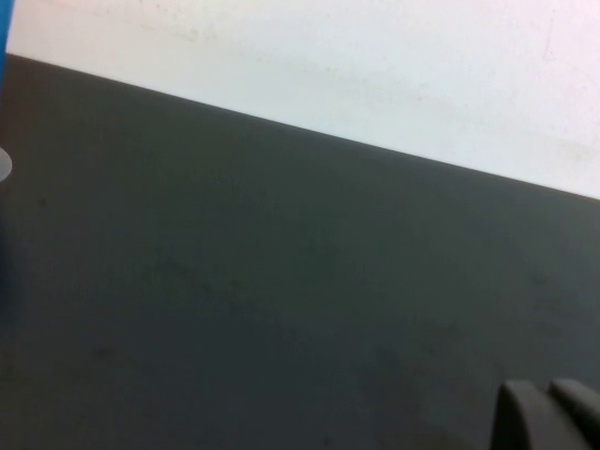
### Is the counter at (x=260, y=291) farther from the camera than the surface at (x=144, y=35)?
no

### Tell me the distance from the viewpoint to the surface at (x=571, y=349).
approx. 48.8 cm

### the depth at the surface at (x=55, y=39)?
approx. 61.1 cm

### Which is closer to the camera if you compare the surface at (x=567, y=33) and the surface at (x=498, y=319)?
the surface at (x=498, y=319)

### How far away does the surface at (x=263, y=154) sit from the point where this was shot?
approx. 55.2 cm

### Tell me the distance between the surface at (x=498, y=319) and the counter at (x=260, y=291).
approx. 18.1 cm

